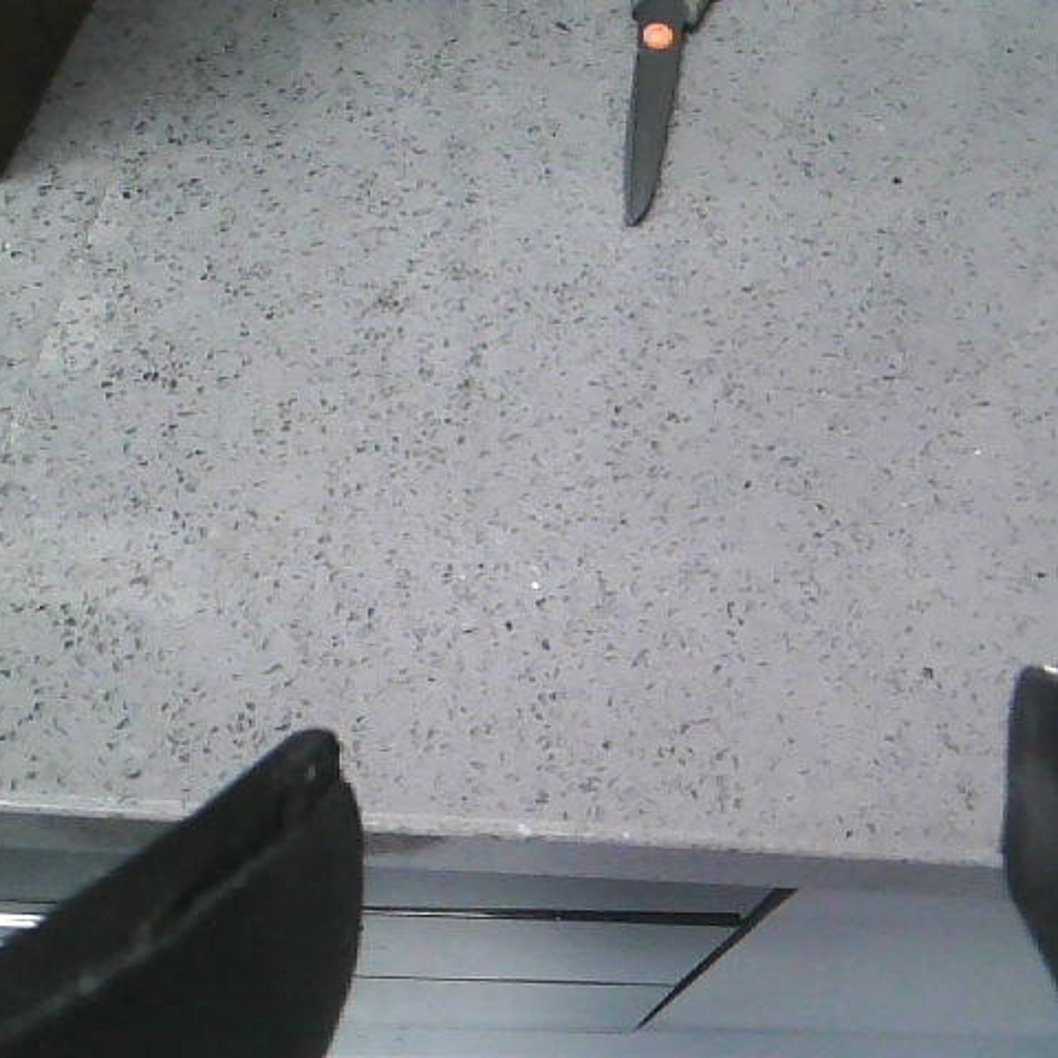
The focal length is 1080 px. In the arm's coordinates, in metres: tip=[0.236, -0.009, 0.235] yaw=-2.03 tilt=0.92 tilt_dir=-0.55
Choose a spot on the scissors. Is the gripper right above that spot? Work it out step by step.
Scissors: pixel (657, 104)
Where the gripper would land: (631, 990)
Gap right in the image: about 0.007 m
Gap up in the image: about 0.267 m
Image right, in the arm's axes = (cos(yaw), sin(yaw)) = (cos(-2.03), sin(-2.03)) = (-0.443, -0.896)
Image up, in the arm's axes = (-sin(yaw), cos(yaw)) = (0.896, -0.443)
Move = gap right * image right + gap up * image up = 0.007 * (-0.443, -0.896) + 0.267 * (0.896, -0.443) = (0.236, -0.125) m
New position = tip + move = (0.236, -0.009) + (0.236, -0.125) = (0.472, -0.134) m
Length of the move = sqrt(0.236^2 + (-0.125)^2) = 0.267 m
Lined up (within 0.02 m)? 0.267 >= 0.02, so no
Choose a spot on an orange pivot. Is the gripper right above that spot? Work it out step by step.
Orange pivot: pixel (657, 38)
Where the gripper would land: (631, 990)
Gap right in the image: about 0.008 m
Gap up in the image: about 0.295 m
Image right, in the arm's axes = (cos(yaw), sin(yaw)) = (cos(-2.03), sin(-2.03)) = (-0.443, -0.896)
Image up, in the arm's axes = (-sin(yaw), cos(yaw)) = (0.896, -0.443)
Move = gap right * image right + gap up * image up = 0.008 * (-0.443, -0.896) + 0.295 * (0.896, -0.443) = (0.261, -0.138) m
New position = tip + move = (0.236, -0.009) + (0.261, -0.138) = (0.497, -0.147) m
Length of the move = sqrt(0.261^2 + (-0.138)^2) = 0.295 m
Lined up (within 0.02 m)? 0.295 >= 0.02, so no
